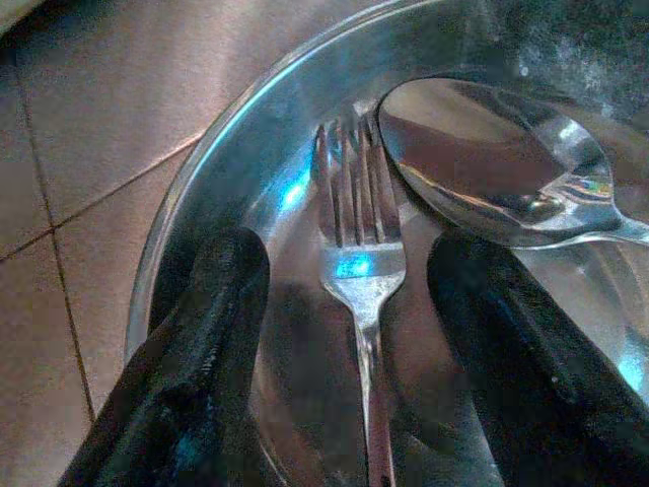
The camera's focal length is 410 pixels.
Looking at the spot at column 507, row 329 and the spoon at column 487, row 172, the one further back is the spoon at column 487, row 172.
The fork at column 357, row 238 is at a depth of 11 centimetres.
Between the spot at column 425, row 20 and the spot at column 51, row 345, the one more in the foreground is the spot at column 425, row 20.
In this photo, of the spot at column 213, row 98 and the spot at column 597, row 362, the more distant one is the spot at column 213, row 98.
